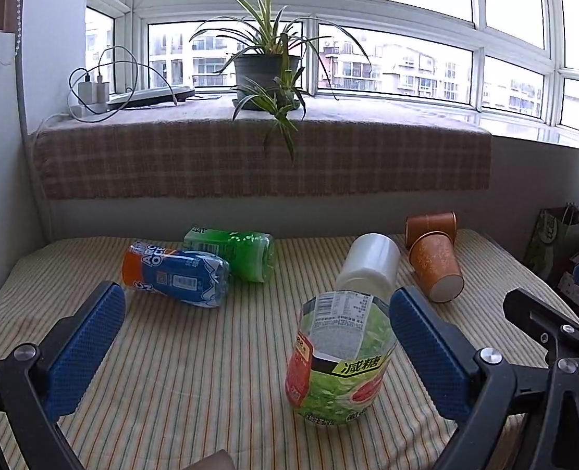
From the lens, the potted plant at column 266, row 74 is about 22 inches away.
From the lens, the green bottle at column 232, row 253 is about 16 inches away.
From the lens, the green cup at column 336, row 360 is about 8 inches away.
